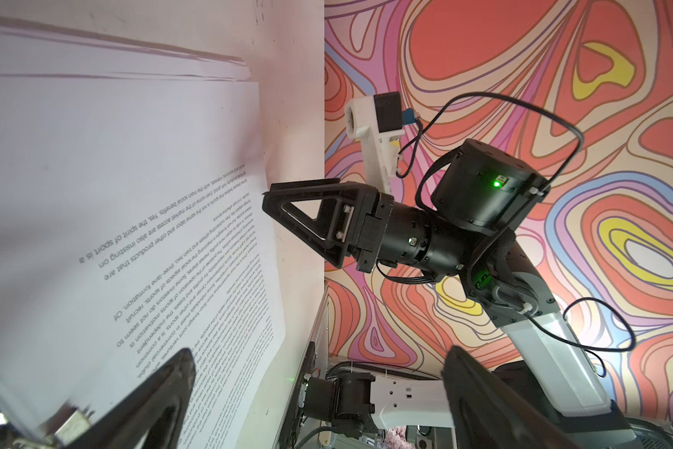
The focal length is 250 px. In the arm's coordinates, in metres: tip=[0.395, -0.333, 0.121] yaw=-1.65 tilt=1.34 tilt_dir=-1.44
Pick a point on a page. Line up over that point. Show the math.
Page: at (116, 264)
Going straight down, the gripper lands at: (100, 325)
Gap right in the image ≈ 0.012 m
Gap up in the image ≈ 0.024 m
Image right, in the arm's axes = (cos(yaw), sin(yaw)) = (cos(-1.65), sin(-1.65)) = (-0.079, -0.997)
Image up, in the arm's axes = (-sin(yaw), cos(yaw)) = (0.997, -0.079)
Move = gap right · image right + gap up · image up = 0.012 · (-0.079, -0.997) + 0.024 · (0.997, -0.079) = (0.023, -0.014) m
New position = tip + move = (0.395, -0.333) + (0.023, -0.014) = (0.418, -0.347) m
Distance to move = √(0.023² + (-0.014)²) = 0.027 m
Lined up before moving (within 0.02 m)? 0.027 ≥ 0.02, so no
